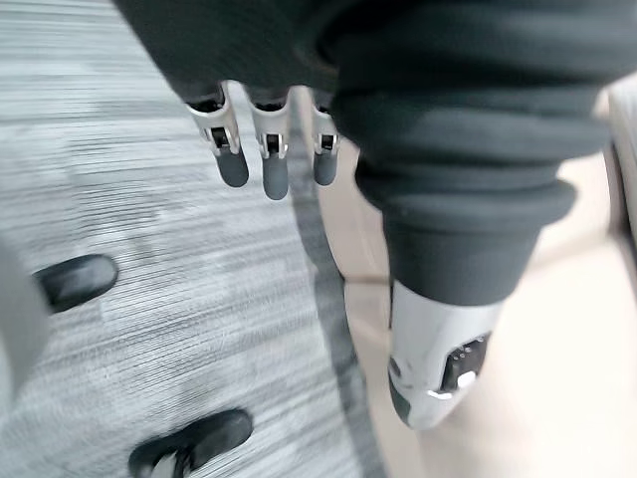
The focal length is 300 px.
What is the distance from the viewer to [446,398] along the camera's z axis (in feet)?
0.274

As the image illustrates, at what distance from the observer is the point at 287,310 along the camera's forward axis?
593 millimetres

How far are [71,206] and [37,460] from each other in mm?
372

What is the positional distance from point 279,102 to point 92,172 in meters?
0.510

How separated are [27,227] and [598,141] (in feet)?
2.063

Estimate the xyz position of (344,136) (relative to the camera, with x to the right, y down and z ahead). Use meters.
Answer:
(0.004, -0.023, 0.063)

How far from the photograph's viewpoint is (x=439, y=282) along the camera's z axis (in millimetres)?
63

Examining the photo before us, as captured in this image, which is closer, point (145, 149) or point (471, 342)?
point (471, 342)

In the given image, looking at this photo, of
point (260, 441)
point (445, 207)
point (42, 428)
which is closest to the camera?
point (445, 207)

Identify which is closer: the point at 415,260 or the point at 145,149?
the point at 415,260

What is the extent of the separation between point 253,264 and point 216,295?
0.086 m

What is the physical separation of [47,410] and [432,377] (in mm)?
593

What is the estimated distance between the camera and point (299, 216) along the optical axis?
2.051 ft

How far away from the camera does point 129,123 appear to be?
51.5 cm

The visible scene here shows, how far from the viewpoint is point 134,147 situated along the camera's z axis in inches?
20.24

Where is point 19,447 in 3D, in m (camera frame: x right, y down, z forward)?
(-0.433, 0.281, 0.413)

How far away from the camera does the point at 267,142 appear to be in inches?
5.96

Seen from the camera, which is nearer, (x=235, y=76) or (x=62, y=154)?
(x=235, y=76)

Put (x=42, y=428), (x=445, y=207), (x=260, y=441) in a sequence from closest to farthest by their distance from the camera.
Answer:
(x=445, y=207) < (x=42, y=428) < (x=260, y=441)

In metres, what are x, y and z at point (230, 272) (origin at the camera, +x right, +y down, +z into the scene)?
(-0.178, 0.044, 0.556)

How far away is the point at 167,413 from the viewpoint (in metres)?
0.492

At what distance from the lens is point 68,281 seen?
17.69 inches

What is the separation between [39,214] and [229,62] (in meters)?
0.562
